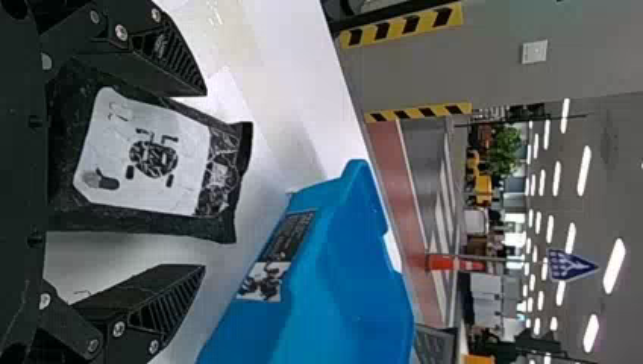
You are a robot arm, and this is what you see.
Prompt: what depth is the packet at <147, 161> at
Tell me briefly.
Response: From the viewpoint of this photo, the packet at <147, 161> is 16.8 cm away.

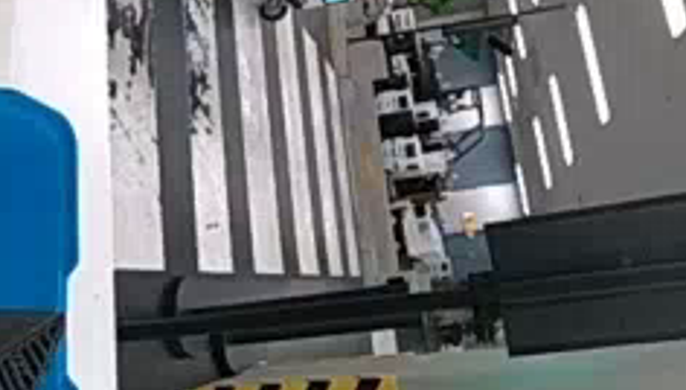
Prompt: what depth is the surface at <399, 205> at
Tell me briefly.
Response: From the viewpoint of this photo, the surface at <399, 205> is 858.1 cm away.

